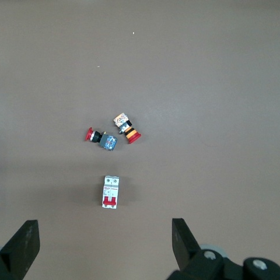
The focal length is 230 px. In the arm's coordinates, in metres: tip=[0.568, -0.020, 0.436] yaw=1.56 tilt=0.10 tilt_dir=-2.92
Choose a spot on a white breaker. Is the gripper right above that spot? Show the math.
White breaker: pixel (110, 191)
Spot straight below the gripper: (118, 160)
Offset right in the image ≈ -0.018 m
Offset up in the image ≈ -0.069 m
Image right, in the arm's axes = (cos(yaw), sin(yaw)) = (cos(1.56), sin(1.56)) = (0.011, 1.000)
Image up, in the arm's axes = (-sin(yaw), cos(yaw)) = (-1.000, 0.011)
Move = offset right × image right + offset up × image up = -0.018 × (0.011, 1.000) + (-0.069) × (-1.000, 0.011) = (0.069, -0.019) m
New position = tip + move = (0.568, -0.020) + (0.069, -0.019) = (0.637, -0.039) m
Length of the move = √(0.069² + (-0.019)²) = 0.072 m
Lined up (within 0.02 m)? 0.072 ≥ 0.02, so no
